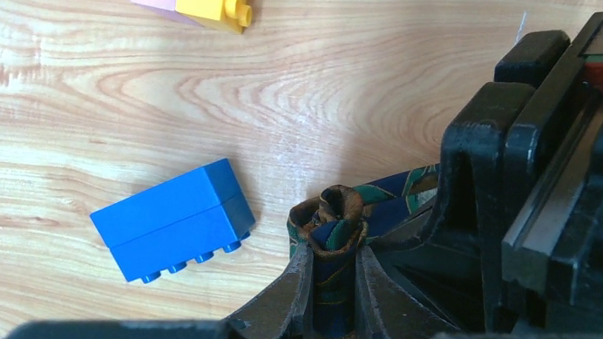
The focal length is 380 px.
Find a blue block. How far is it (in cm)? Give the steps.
Pixel: (196, 192)
Opposite edges: (98, 231), (235, 176)
Apparent span = sqrt((235 - 98)^2 + (231 - 176)^2) = 148 px
Physical span: about 7.0 cm
Distance from the camera = focal length * physical span / apparent span = 380 * 7.0 / 148 = 18.0 cm
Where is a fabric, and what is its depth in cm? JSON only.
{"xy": [337, 221], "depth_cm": 13.7}
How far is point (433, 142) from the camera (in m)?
0.194
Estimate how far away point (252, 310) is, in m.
0.084
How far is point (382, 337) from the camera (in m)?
0.064
